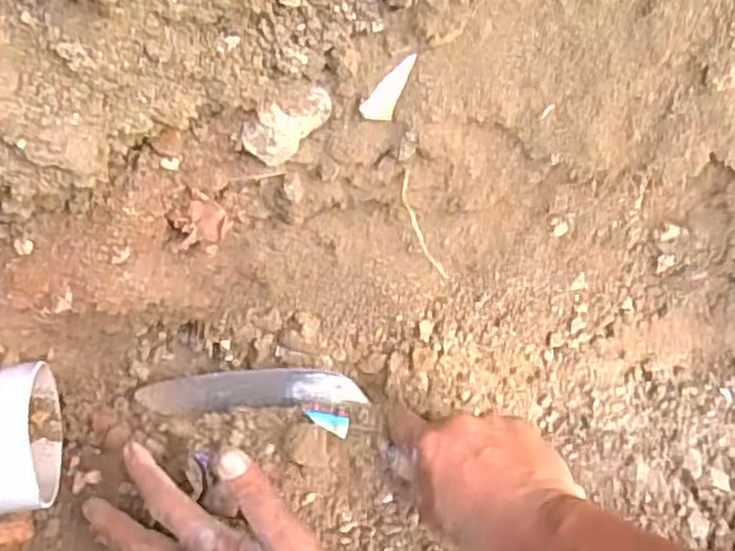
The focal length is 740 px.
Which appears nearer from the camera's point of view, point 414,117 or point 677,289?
point 414,117

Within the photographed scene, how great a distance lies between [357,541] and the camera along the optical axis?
49.7cm

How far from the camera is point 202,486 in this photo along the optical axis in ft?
1.54

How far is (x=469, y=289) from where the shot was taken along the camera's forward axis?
0.54m

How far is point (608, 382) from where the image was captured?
1.911 feet

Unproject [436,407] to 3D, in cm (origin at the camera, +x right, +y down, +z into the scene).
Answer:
(5.1, 9.7, 54.4)

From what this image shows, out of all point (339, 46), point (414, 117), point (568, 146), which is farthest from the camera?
point (568, 146)

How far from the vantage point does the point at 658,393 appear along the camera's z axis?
58.7 centimetres

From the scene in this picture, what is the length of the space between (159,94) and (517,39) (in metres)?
0.18

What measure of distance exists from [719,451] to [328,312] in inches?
12.73

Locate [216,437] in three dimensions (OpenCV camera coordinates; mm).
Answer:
(-101, 108, 495)

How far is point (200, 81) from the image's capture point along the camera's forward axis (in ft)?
1.06

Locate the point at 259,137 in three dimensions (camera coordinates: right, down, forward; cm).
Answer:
(-5.3, -6.7, 36.1)

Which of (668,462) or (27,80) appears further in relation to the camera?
(668,462)

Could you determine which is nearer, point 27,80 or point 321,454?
point 27,80

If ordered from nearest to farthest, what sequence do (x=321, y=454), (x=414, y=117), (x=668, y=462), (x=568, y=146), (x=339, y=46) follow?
(x=339, y=46) → (x=414, y=117) → (x=568, y=146) → (x=321, y=454) → (x=668, y=462)

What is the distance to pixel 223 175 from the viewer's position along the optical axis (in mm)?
389

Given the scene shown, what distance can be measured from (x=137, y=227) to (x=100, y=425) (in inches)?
7.65

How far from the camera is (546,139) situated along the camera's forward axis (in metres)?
0.43

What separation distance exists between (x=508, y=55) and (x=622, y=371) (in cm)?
30.9

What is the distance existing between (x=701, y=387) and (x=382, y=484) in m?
0.28

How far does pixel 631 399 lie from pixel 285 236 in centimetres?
31.1

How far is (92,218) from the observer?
36.4 centimetres
